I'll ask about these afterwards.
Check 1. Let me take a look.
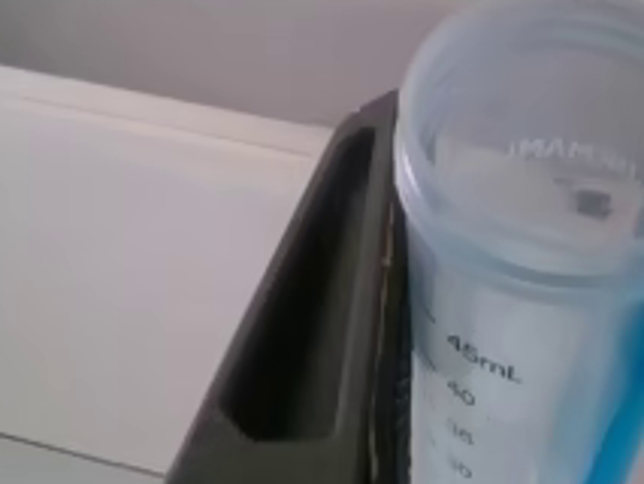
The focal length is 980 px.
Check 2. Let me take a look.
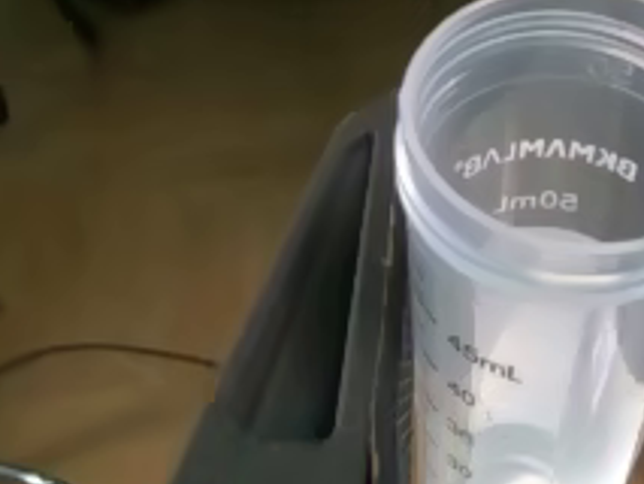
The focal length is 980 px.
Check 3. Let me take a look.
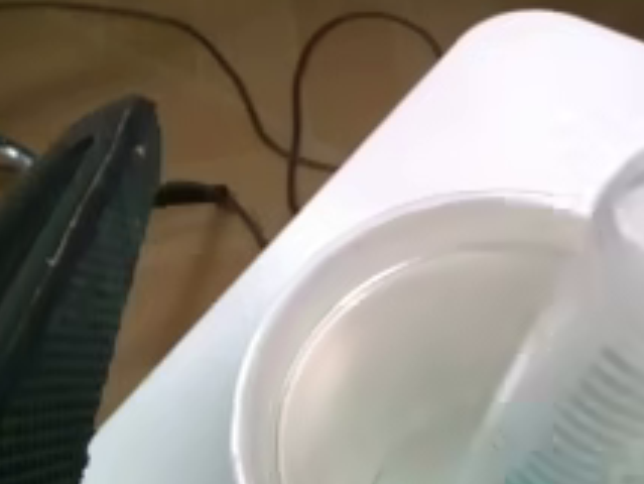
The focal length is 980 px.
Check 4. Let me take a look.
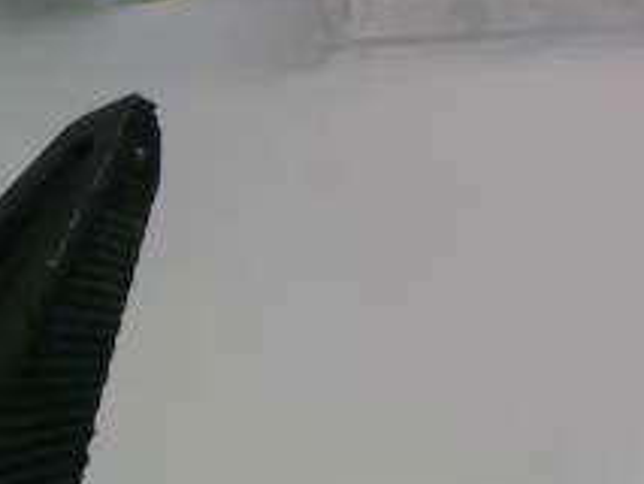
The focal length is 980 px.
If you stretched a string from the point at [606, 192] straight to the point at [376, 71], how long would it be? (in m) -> 0.118
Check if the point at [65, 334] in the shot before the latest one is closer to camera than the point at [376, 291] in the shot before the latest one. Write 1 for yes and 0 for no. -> 1
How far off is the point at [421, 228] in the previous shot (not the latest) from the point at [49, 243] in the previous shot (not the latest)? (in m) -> 0.084
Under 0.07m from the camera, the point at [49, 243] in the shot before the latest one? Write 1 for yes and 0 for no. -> 0
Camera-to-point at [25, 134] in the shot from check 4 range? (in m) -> 0.403
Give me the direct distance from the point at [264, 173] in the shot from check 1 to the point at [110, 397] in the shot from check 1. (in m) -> 0.366
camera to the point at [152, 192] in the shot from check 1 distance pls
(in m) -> 0.991
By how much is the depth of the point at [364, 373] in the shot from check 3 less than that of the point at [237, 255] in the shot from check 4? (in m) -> 0.166
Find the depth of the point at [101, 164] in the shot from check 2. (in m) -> 2.293
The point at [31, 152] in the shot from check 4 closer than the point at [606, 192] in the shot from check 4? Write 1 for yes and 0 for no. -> 0
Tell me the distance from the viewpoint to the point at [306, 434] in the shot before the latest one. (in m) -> 0.159
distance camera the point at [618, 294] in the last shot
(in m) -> 0.296
